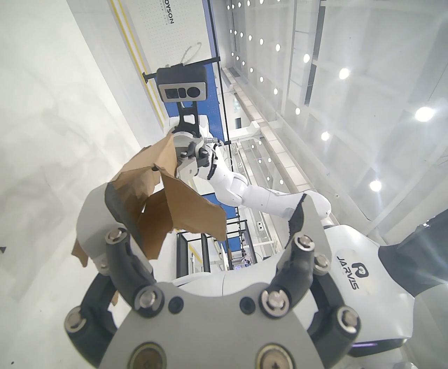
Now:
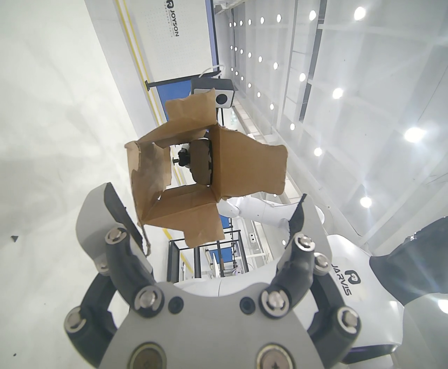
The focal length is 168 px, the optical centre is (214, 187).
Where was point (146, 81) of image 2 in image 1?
[143, 73]
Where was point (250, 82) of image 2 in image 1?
[251, 67]
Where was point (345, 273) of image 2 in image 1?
[352, 266]
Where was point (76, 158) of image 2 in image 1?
[64, 161]
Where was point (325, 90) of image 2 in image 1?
[331, 70]
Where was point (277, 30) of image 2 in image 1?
[278, 10]
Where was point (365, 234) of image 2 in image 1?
[375, 219]
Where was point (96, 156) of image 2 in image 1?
[87, 157]
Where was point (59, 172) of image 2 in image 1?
[47, 178]
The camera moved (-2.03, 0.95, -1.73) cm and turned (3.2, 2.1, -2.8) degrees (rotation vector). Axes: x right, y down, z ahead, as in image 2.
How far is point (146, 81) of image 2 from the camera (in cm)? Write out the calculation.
In image 1: (143, 73)
Lens distortion: too large to triangulate
Depth ≈ 261.1 cm
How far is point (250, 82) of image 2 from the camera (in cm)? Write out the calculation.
In image 1: (251, 67)
Lens distortion: small
Corrected for the turn = (251, 67) rotated by (-3.2, -2.1, 2.8) degrees = (249, 83)
Shift in x = 249 - 250 = -1 px, too small to triangulate
Depth ≈ 699.4 cm
